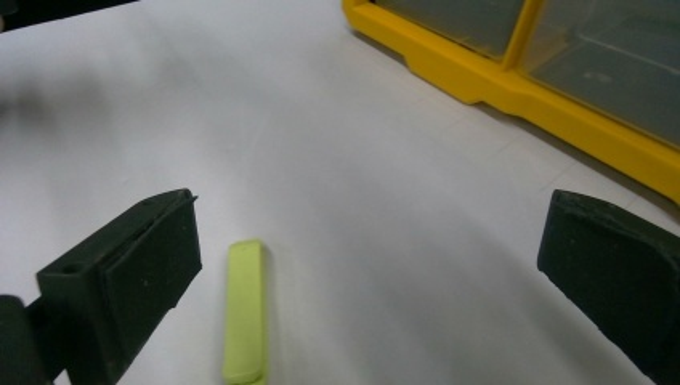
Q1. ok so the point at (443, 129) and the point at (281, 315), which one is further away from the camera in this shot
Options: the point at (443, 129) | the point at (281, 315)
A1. the point at (443, 129)

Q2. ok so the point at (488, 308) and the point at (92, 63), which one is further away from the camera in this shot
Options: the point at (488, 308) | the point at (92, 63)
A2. the point at (92, 63)

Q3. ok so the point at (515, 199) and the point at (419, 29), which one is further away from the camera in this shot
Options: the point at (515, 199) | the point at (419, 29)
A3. the point at (419, 29)

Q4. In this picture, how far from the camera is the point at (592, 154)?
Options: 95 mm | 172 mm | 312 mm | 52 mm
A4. 172 mm

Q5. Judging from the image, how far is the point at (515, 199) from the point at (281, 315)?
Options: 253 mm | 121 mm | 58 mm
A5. 121 mm

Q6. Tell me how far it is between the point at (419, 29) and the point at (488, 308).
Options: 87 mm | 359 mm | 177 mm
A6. 177 mm

